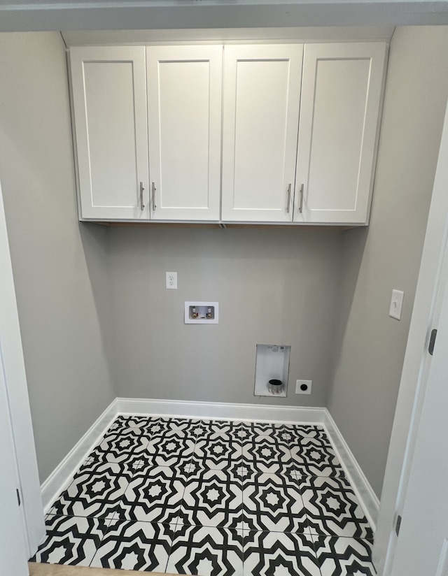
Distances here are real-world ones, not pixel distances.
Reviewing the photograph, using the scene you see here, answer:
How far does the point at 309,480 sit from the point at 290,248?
1485 millimetres

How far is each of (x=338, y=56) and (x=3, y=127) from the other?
5.42 feet

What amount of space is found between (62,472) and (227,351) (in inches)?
48.6

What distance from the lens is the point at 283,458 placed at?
174cm

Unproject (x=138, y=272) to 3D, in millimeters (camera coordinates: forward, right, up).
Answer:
(1991, -644, 119)

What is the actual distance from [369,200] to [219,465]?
1.85 m

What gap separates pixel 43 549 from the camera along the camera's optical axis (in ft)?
3.94

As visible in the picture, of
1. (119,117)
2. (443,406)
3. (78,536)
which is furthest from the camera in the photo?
(119,117)

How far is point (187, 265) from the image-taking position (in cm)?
196

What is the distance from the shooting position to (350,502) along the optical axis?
145 centimetres

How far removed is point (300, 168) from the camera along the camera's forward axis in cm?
151

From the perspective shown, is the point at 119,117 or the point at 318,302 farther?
the point at 318,302

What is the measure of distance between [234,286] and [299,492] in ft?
4.34

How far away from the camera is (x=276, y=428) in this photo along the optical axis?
2039mm

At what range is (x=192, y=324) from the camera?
2041mm

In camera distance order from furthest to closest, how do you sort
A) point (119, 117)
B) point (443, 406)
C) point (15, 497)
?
1. point (119, 117)
2. point (15, 497)
3. point (443, 406)

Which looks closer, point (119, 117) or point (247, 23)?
point (247, 23)

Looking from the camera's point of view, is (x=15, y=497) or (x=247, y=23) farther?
(x=15, y=497)

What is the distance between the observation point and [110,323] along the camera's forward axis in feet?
6.70

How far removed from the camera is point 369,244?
1518mm

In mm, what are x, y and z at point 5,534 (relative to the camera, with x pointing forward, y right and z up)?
(969, -806, -909)

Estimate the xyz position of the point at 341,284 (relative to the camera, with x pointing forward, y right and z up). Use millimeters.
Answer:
(1896, 845, 28)

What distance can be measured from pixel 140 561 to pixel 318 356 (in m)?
1.56
